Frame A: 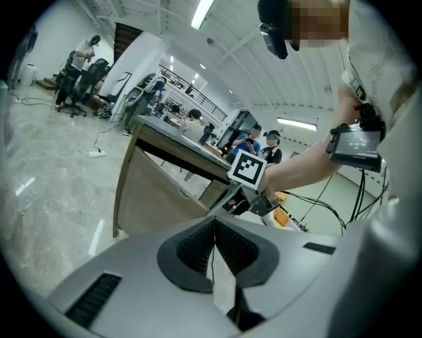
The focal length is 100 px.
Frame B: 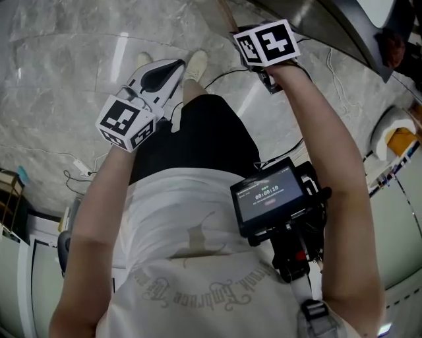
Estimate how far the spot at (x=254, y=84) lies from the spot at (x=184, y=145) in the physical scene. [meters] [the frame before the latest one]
3.171

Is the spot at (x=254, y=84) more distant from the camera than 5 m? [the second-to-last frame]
no

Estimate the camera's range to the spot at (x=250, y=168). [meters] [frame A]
0.213

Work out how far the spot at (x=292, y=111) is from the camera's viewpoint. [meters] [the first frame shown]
2.088

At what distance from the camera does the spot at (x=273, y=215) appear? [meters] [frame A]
2.180

